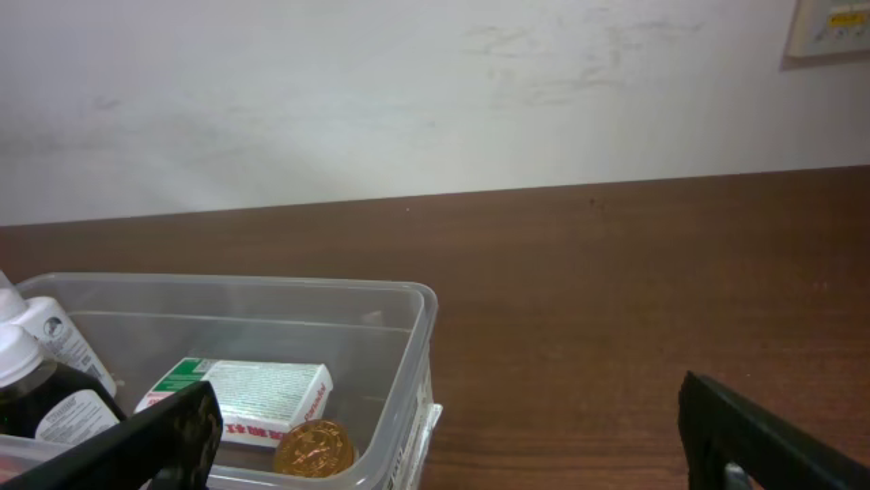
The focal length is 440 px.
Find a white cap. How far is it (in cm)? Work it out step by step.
Location: (19, 347)
Edge pixels: (21, 328), (21, 377)
Span in pixels = 377 - 328 = 49 px
Real span ≈ 2.7 cm
Depth = focal length × real span / span in pixels = 440 × 2.7 / 49 = 24.2 cm
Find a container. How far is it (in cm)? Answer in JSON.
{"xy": [152, 319], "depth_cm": 33.3}
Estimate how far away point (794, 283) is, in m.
0.377
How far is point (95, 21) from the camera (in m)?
0.566
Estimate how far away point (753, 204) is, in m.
0.500
